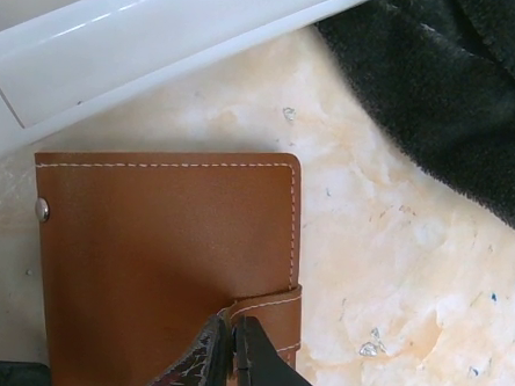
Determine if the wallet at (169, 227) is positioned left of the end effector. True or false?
True

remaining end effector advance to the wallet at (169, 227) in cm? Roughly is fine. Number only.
2

